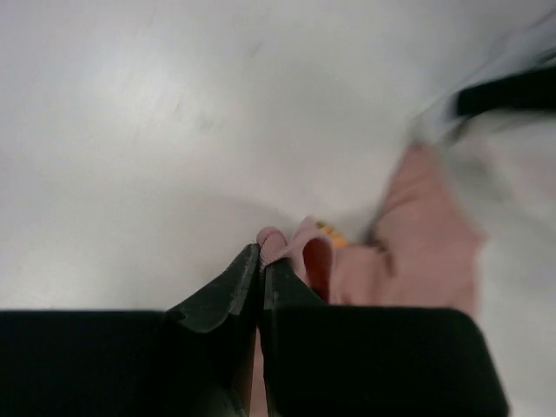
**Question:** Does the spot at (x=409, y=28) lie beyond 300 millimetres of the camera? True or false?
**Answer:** True

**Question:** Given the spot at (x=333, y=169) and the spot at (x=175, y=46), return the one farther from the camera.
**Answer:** The spot at (x=333, y=169)

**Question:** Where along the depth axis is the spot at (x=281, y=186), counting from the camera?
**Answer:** 336 millimetres

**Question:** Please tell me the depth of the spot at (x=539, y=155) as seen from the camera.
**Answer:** 301 millimetres

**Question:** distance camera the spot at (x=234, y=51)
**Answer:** 311 millimetres

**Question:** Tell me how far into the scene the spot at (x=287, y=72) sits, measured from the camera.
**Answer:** 328 millimetres

